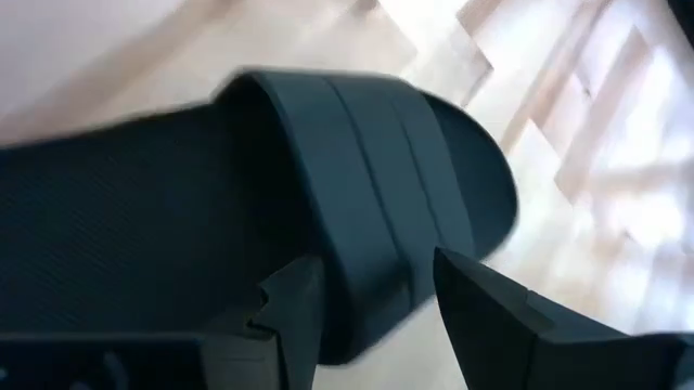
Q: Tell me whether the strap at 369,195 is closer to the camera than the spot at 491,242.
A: yes
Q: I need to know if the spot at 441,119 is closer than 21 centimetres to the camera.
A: yes
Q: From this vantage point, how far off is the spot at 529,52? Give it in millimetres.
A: roughly 250 millimetres
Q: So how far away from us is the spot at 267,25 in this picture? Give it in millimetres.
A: roughly 161 millimetres
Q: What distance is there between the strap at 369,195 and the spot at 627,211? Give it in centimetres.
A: roughly 28.3 centimetres
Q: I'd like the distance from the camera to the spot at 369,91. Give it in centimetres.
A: roughly 11.5 centimetres
